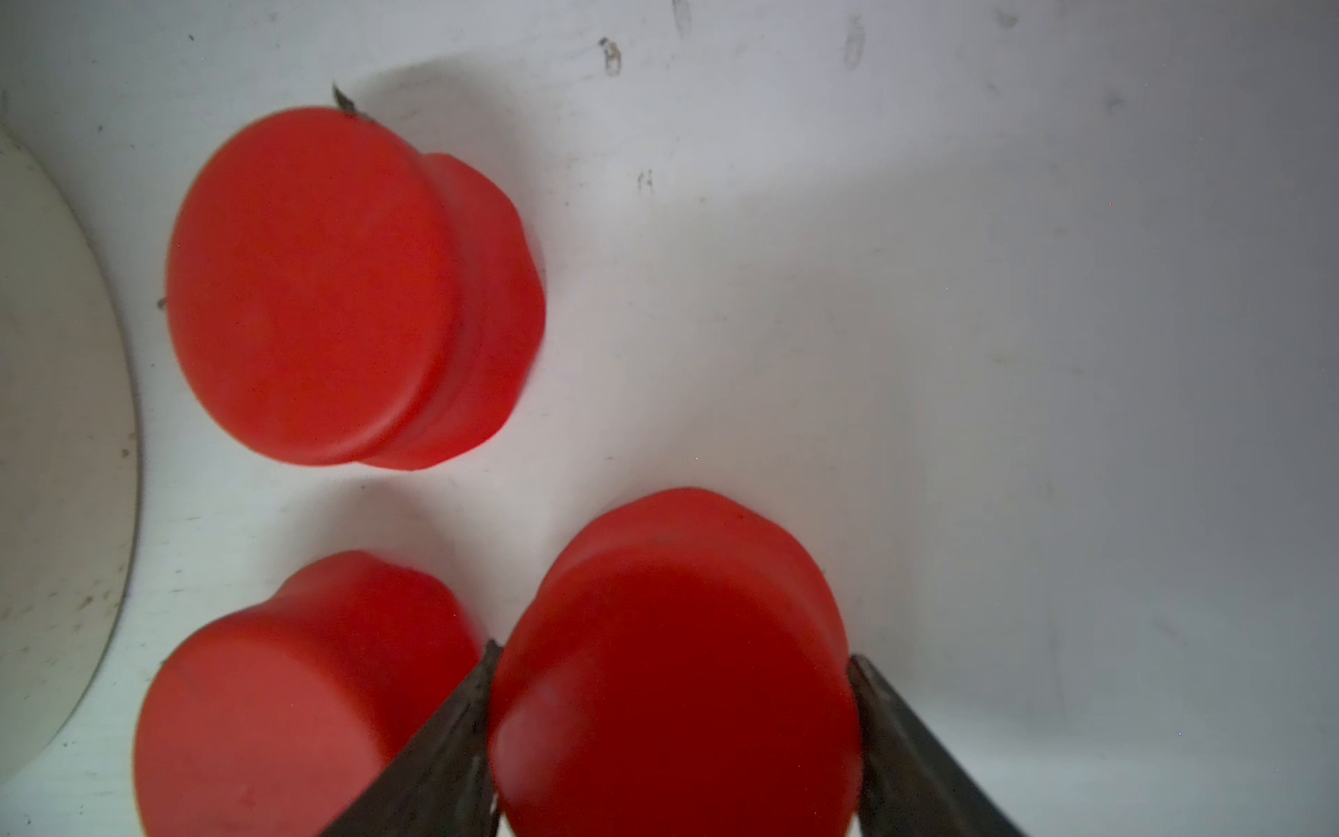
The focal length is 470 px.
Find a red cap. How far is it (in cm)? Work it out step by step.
Location: (356, 298)
Edges: (285, 460), (412, 148)
Size in the image = sqrt((412 - 285)^2 + (460 - 148)^2) = 337 px
Actual size ≈ 6.1 cm
Depth = focal length * actual size / size in the image = 470 * 6.1 / 337 = 8.5 cm
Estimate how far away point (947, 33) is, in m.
0.095
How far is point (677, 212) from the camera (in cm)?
10.5
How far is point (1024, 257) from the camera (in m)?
0.094
